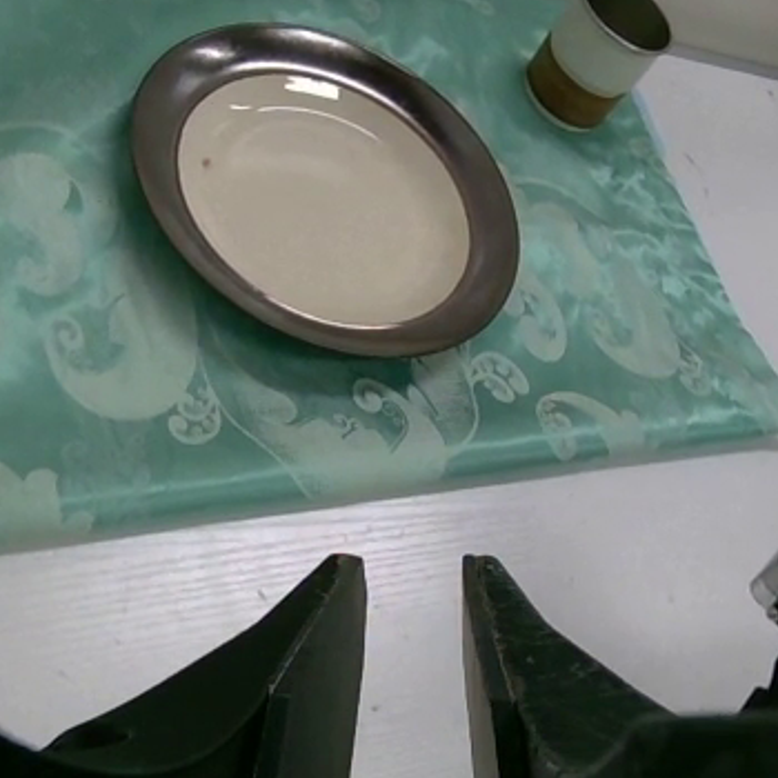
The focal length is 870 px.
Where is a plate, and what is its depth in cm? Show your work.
Location: (314, 178)
Edges: (136, 95), (511, 283)
Size in pixels = √((511 − 136)² + (283 − 95)²) = 419 px
Actual size ≈ 22.2 cm
Depth = focal length × actual size / size in pixels = 870 × 22.2 / 419 = 46.1 cm
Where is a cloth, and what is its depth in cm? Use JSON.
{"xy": [27, 374], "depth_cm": 38.2}
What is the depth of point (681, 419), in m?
0.543
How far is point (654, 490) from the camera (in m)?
0.531
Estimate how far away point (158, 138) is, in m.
0.439
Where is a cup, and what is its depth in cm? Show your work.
Location: (610, 34)
Edges: (559, 20), (633, 83)
Size in pixels = √((633 − 559)² + (83 − 20)²) = 97 px
Actual size ≈ 6.6 cm
Depth = focal length × actual size / size in pixels = 870 × 6.6 / 97 = 59.2 cm
